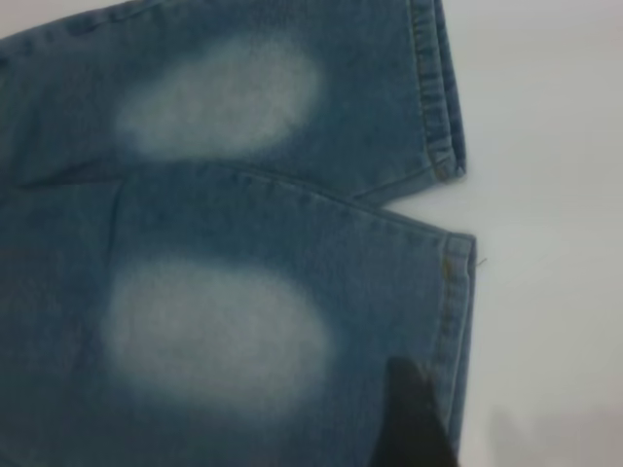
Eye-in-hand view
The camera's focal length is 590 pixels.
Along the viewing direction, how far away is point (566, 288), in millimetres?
353
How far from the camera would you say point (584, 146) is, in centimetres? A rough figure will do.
38
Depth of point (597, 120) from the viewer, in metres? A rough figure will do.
0.38
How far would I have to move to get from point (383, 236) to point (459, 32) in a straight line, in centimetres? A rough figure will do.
16
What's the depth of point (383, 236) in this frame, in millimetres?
385
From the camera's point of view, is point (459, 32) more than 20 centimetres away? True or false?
true
